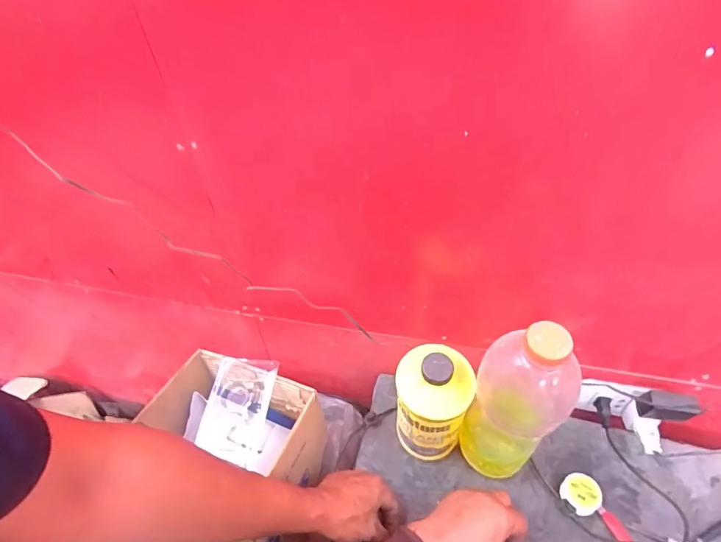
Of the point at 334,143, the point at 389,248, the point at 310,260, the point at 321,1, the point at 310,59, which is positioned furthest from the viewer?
the point at 310,260

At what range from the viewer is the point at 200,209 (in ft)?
1.693

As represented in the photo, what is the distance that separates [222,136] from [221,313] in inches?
13.59

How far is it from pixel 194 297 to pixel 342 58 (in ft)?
1.711

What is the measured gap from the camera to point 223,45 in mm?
298

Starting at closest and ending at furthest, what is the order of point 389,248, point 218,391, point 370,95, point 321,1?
point 321,1 < point 370,95 < point 389,248 < point 218,391

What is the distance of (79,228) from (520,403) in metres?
0.627

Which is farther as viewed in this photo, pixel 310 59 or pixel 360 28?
pixel 310 59

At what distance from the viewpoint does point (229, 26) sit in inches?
10.68

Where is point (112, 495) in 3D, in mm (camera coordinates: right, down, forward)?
(-187, 170, 318)

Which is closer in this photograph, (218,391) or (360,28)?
(360,28)

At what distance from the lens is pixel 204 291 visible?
25.42 inches

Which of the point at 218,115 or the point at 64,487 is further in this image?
the point at 218,115

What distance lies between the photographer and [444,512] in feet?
1.592

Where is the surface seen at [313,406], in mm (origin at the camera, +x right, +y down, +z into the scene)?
(-67, 190, 593)

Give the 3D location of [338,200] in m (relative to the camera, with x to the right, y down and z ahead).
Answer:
(-0.023, -0.075, 0.447)

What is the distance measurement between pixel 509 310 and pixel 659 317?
16.0cm

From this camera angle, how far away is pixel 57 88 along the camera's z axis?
41.4 cm

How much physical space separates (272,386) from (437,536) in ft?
0.980

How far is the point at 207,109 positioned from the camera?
15.18 inches

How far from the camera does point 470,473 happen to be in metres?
0.575

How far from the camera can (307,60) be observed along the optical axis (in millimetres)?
249

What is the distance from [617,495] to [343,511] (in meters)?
0.361
